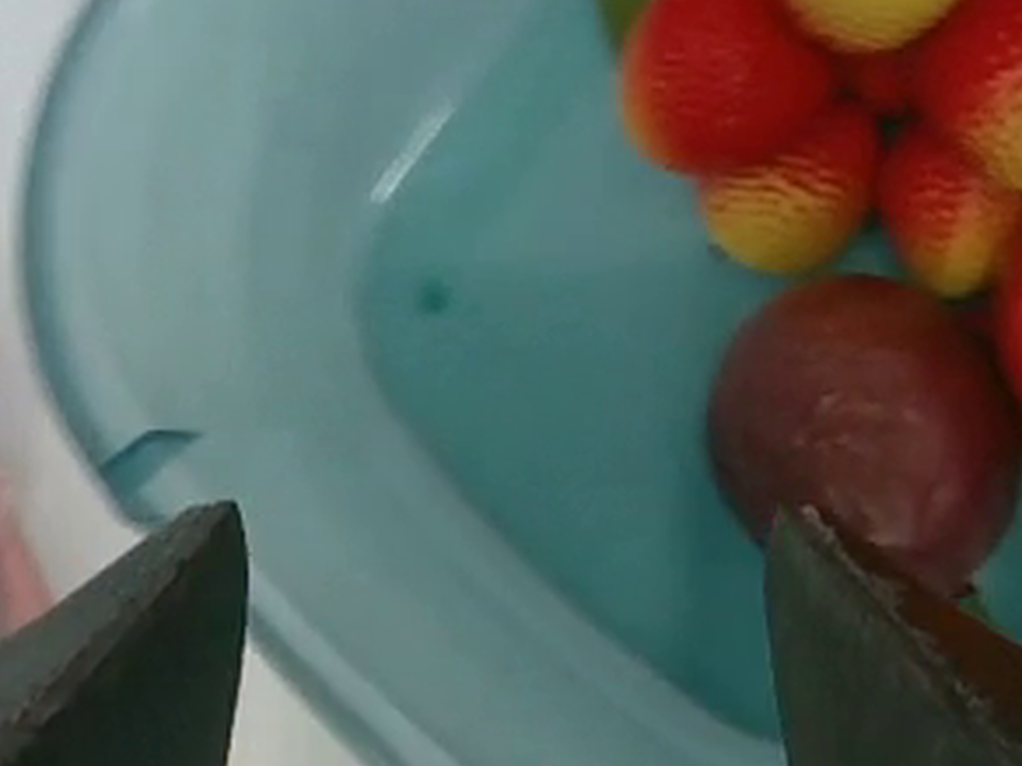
[request] Is the bumpy red fruit located at <719, 78> narrow enough for fingers limited to a 8cm opening?
(A) Yes
(B) No
[reply] A
[request] In camera terms, the target is the dark red round fruit located at <859, 403>: what left/right, up/down and forward/back move should the bumpy red fruit located at <719, 78> make to get there?
(A) right: 2.6cm / down: 6.0cm / back: 0.1cm
(B) left: 2.6cm / down: 6.0cm / back: 0.1cm
(C) left: 2.6cm / up: 6.0cm / back: 0.1cm
(D) right: 2.6cm / up: 6.0cm / back: 0.1cm
[reply] A
